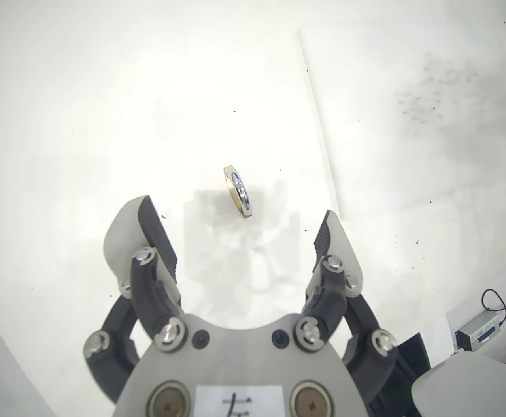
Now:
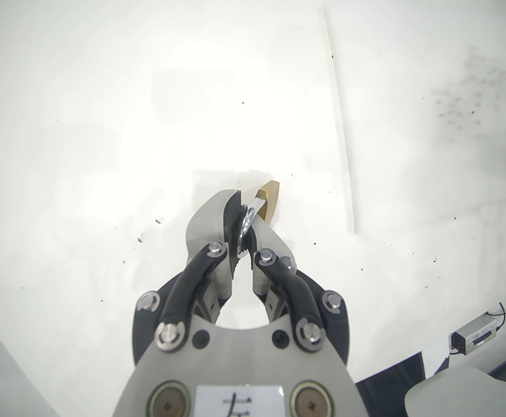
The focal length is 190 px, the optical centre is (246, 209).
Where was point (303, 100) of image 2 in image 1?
[285, 107]
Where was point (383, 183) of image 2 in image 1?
[360, 173]
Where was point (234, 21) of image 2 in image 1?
[224, 46]
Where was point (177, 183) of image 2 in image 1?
[180, 182]
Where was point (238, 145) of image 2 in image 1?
[232, 147]
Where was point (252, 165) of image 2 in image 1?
[245, 163]
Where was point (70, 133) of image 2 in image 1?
[84, 143]
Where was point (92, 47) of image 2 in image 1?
[103, 70]
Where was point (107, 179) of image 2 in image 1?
[117, 182]
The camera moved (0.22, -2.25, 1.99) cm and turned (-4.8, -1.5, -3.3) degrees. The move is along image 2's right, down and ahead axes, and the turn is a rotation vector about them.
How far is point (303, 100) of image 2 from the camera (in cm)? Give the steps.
Same point in image 1: (285, 107)
Lens distortion: small
With the camera's turn undone = (285, 107) rotated by (4.8, 1.5, 3.3) degrees = (299, 88)
Disparity in y = 88 - 100 = -12 px
Pixels from centre = 88 - 209 = -121 px
Depth = (focal length * move down - pixels from centre * move ahead) / disparity = (190 * (-2.25) - (-121) * 1.99) / (-12) = (-427.5 - (-240.79)) / (-12) = -186.71 / (-12) = 15.6 cm
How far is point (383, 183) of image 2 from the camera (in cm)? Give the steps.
Same point in image 1: (360, 173)
Lens distortion: small
With the camera's turn undone = (360, 173) rotated by (4.8, 1.5, 3.3) degrees = (372, 163)
Disparity in y = 163 - 183 = -20 px
Pixels from centre = 163 - 209 = -46 px
Depth = (focal length * move down - pixels from centre * move ahead) / disparity = (190 * (-2.25) - (-46) * 1.99) / (-20) = (-427.5 - (-91.54)) / (-20) = -335.96 / (-20) = 16.8 cm
